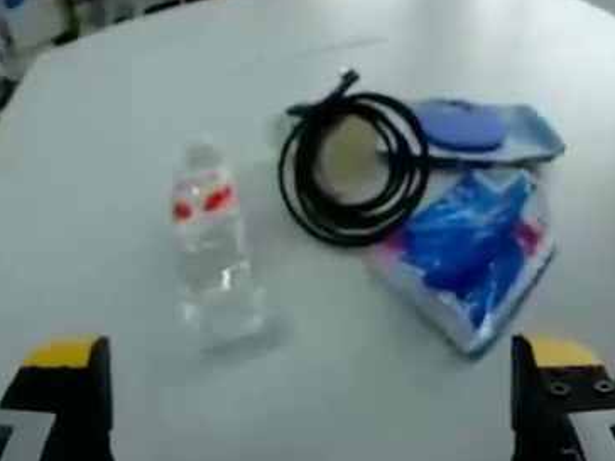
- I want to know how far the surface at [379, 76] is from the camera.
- Approximately 45.0 cm.
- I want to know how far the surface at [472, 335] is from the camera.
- Approximately 19.4 cm.
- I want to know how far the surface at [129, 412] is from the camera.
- Approximately 18.3 cm.
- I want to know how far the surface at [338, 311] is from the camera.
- Approximately 23.0 cm.
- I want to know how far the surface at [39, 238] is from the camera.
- Approximately 27.9 cm.
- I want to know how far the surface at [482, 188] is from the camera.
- Approximately 26.8 cm.
